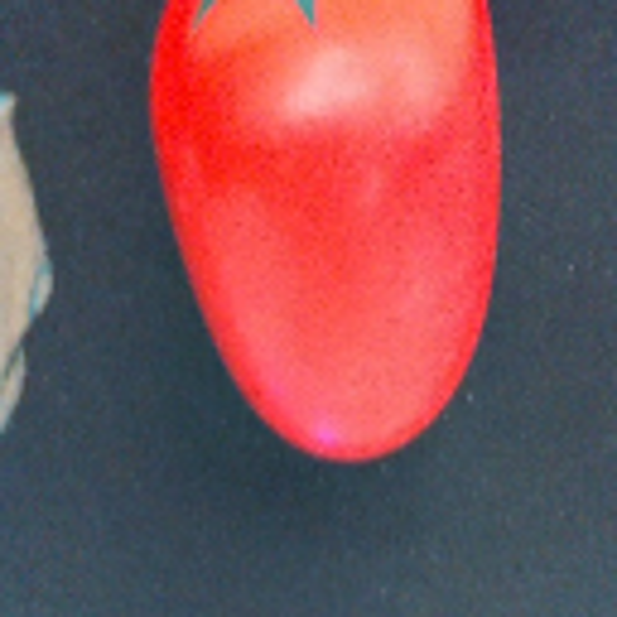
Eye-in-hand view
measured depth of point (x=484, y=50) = 0.073 metres.
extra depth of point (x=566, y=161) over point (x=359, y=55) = 0.049 metres.
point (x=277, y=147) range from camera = 0.066 metres.
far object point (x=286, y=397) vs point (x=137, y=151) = Point (x=137, y=151).
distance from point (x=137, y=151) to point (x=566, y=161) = 0.082 metres.
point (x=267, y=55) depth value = 0.065 metres.
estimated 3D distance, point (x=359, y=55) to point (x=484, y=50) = 0.019 metres.
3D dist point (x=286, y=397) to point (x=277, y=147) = 0.027 metres.
